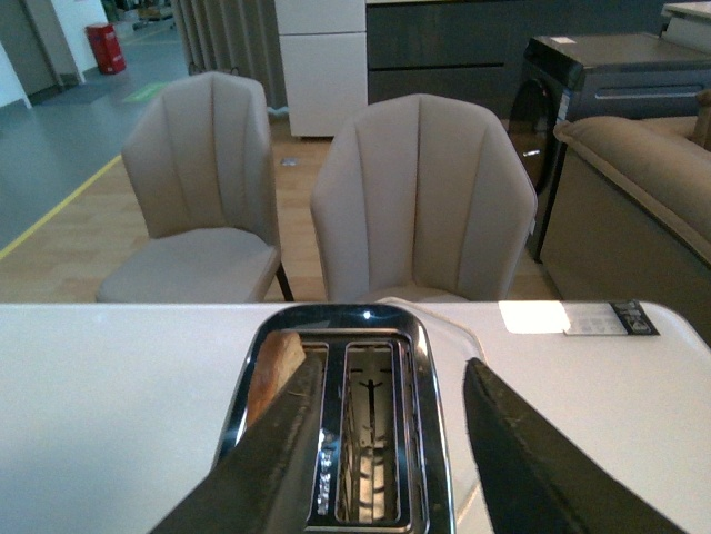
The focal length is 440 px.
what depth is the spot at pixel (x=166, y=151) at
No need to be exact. about 1.33 metres
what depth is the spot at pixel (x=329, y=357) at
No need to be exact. about 0.36 metres
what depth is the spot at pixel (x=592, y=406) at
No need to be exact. about 0.54 metres
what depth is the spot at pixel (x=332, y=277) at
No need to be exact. about 1.07 metres
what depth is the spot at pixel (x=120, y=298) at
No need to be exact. about 1.19 metres
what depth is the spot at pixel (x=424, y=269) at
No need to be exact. about 1.15 metres
